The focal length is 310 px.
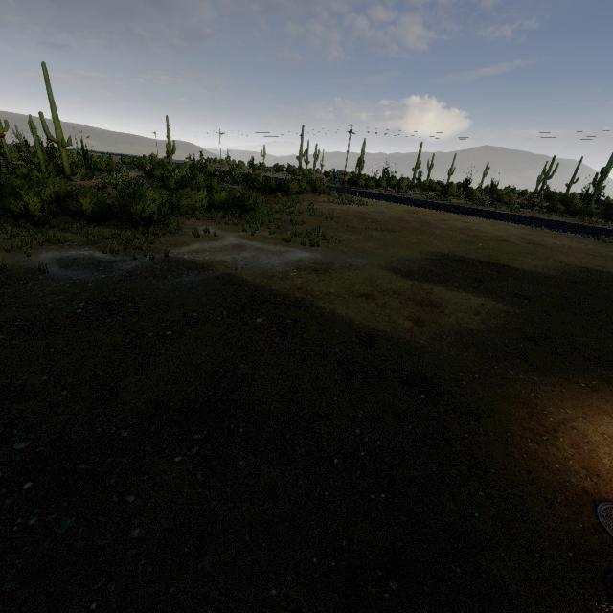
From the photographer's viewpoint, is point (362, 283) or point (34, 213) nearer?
point (362, 283)

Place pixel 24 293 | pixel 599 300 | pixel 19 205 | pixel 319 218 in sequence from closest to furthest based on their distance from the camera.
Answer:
1. pixel 24 293
2. pixel 599 300
3. pixel 19 205
4. pixel 319 218

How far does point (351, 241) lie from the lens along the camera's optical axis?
16.0 metres

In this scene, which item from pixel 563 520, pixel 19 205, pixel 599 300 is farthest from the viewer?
pixel 19 205

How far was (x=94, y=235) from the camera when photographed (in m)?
13.7

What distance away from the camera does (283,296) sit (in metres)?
8.92

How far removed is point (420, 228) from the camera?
813 inches

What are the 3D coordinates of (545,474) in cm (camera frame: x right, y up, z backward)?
(309, -217, -396)

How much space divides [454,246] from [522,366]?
37.7 ft

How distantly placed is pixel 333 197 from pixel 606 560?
3170 centimetres

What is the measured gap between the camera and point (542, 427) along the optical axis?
15.6 feet

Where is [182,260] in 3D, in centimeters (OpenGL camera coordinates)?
(-463, 174, -1145)

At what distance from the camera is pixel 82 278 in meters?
9.13

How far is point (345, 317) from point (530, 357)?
4204 millimetres

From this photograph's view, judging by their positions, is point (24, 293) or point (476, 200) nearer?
point (24, 293)

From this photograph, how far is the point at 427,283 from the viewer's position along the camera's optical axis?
10.7m

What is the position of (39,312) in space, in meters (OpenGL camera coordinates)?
(-6.06, -0.14, -6.97)

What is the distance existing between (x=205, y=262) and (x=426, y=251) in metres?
10.5

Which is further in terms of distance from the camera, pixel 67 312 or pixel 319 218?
pixel 319 218

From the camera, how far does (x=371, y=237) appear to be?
56.9 ft

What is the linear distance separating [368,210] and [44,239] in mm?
21935

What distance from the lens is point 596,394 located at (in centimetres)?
562

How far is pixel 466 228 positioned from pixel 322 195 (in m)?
15.5
